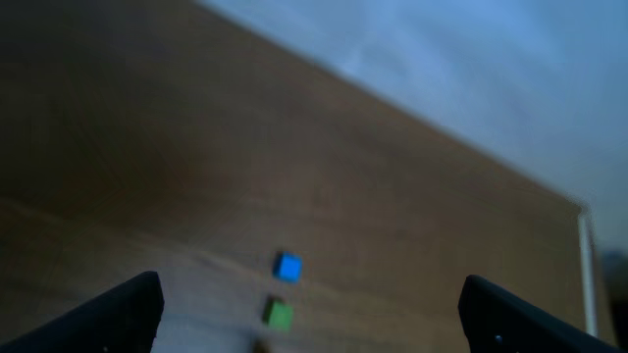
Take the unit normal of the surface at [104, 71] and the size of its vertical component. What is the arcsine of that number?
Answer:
90°
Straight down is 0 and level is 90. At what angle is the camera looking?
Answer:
35°
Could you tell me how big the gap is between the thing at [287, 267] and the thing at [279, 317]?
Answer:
2.7cm
